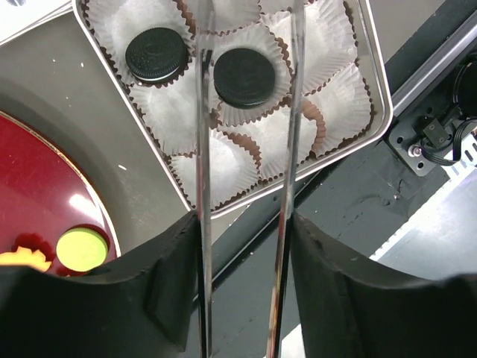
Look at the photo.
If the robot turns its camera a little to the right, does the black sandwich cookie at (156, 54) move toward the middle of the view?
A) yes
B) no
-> B
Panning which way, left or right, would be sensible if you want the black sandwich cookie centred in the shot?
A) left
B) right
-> A
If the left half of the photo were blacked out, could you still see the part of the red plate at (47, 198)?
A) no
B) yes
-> A
